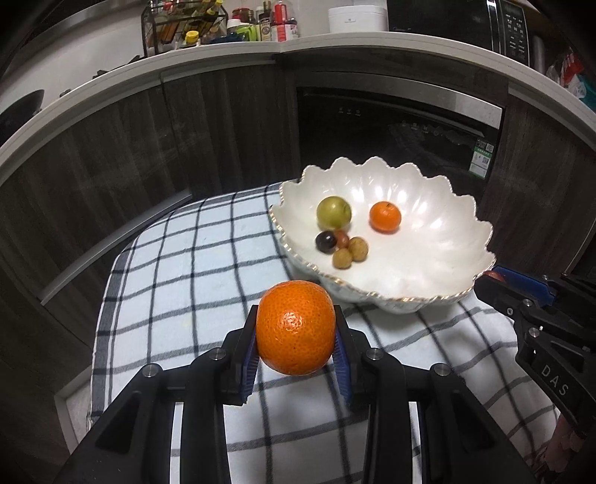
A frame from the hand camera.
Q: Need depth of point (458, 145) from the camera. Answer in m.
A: 0.371 m
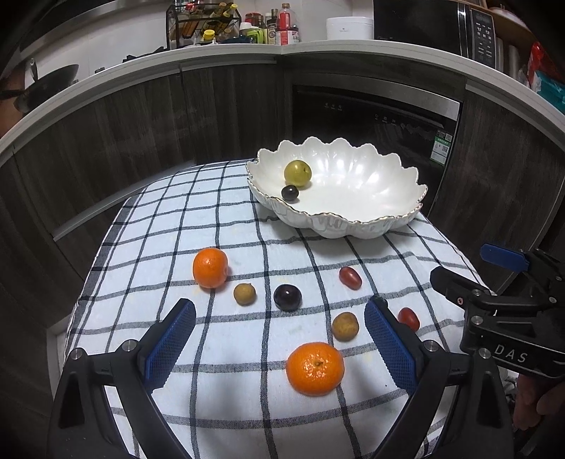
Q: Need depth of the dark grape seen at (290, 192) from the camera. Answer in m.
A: 0.338 m
